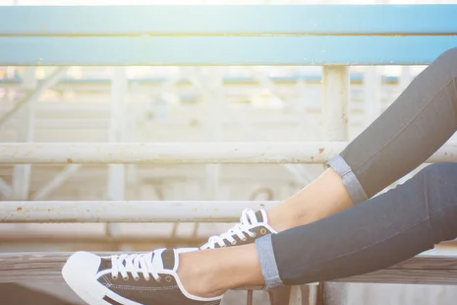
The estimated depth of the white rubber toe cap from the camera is 1.27 meters.
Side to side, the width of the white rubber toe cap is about 0.07 meters.
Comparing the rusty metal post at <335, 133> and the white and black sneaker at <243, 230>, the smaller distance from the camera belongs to the white and black sneaker.
